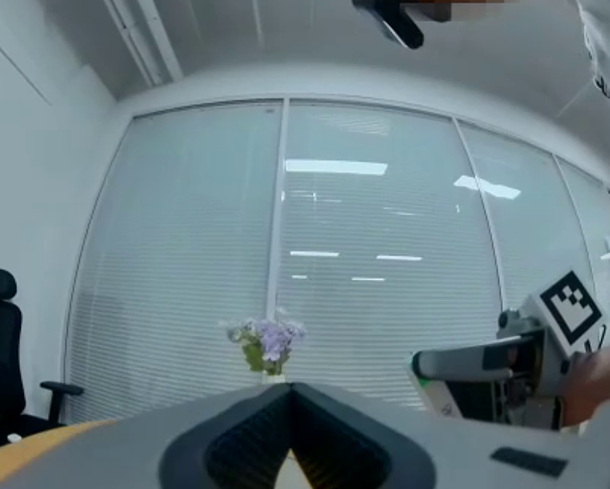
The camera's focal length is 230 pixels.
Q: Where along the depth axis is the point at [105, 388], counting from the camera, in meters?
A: ~0.663 m
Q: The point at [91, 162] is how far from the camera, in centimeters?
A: ~102.7 cm
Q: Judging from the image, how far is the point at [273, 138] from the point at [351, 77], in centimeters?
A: ~71.0 cm
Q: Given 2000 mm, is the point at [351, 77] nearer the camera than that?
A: yes
